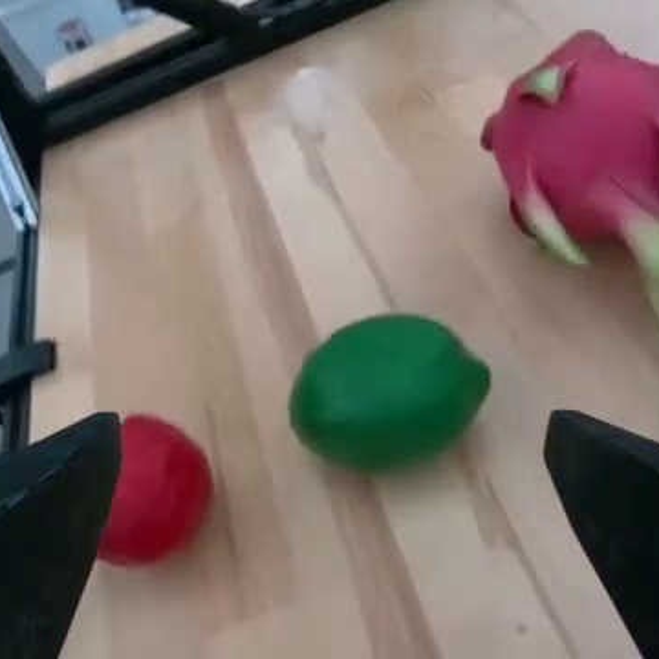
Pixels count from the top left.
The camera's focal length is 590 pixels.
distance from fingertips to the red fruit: 15.8cm.
